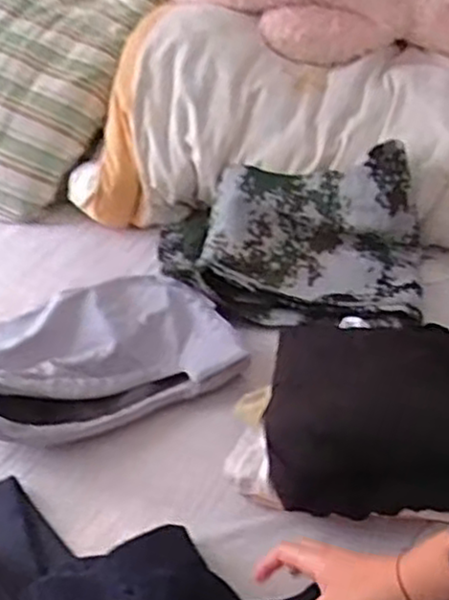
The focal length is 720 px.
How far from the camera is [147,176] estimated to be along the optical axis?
1151 millimetres

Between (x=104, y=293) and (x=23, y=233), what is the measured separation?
0.988 ft

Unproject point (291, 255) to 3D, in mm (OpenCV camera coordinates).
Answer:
(100, -64, 1065)

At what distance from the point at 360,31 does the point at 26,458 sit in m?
0.824

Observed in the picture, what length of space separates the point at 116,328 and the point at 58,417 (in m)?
0.148

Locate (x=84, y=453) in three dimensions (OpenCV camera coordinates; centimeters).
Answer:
(-14.9, 16.8, 80.3)

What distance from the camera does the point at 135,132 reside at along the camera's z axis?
3.750ft

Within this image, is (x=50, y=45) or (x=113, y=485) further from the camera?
(x=50, y=45)

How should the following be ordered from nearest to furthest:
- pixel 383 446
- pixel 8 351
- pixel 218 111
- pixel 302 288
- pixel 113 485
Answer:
pixel 383 446 → pixel 113 485 → pixel 8 351 → pixel 302 288 → pixel 218 111

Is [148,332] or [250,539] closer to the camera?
[250,539]

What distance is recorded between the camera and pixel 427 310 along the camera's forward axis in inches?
38.22

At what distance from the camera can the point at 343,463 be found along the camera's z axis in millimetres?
649

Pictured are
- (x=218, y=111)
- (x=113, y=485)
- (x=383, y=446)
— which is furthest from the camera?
(x=218, y=111)

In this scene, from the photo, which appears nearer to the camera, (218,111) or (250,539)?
(250,539)

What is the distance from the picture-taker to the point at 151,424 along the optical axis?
0.839 meters

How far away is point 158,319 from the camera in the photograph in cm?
92.8

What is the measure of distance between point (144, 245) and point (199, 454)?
0.440 meters

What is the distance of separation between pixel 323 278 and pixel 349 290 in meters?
0.055

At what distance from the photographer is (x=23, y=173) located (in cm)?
121.0

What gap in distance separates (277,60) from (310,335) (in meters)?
0.585

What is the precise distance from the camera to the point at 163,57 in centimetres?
111.7

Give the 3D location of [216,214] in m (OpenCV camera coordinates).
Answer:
(-0.008, -0.124, 1.091)

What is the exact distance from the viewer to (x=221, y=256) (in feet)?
3.508
